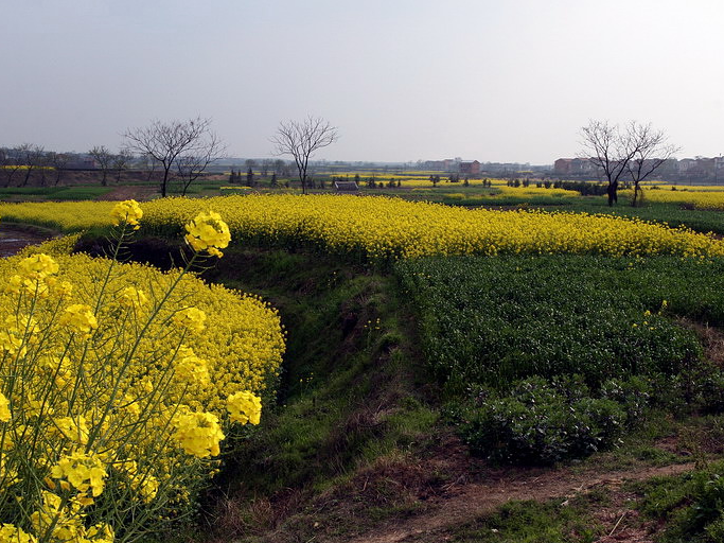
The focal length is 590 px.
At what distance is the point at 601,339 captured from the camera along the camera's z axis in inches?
282

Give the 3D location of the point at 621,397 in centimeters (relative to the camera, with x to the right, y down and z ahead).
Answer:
(260, 126, 601)

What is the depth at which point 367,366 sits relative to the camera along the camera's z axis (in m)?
8.41

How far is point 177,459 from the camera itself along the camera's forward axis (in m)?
5.02

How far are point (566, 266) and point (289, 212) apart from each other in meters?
8.71

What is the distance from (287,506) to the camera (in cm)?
553

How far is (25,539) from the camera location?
2256mm

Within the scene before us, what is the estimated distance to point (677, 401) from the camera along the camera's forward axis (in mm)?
6065

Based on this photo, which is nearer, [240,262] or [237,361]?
[237,361]

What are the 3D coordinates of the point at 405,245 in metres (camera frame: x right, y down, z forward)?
(0.93, -0.56, 12.80)

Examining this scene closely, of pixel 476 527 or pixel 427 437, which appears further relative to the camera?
pixel 427 437

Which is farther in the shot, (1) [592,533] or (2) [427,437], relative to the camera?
(2) [427,437]

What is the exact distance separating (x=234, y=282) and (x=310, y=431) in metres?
8.07

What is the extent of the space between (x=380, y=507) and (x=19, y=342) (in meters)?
3.12

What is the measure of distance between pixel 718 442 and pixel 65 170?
64122mm

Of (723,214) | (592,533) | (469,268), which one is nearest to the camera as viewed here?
(592,533)

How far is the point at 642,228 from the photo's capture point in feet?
48.2

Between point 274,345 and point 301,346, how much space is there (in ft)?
3.86

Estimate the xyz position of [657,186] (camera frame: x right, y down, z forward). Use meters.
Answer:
(31.74, -9.16, 64.67)

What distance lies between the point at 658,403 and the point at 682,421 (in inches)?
14.0

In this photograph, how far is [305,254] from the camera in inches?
573

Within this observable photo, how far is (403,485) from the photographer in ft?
17.0

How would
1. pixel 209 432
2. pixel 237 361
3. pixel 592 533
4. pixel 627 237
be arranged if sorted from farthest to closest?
pixel 627 237 → pixel 237 361 → pixel 592 533 → pixel 209 432
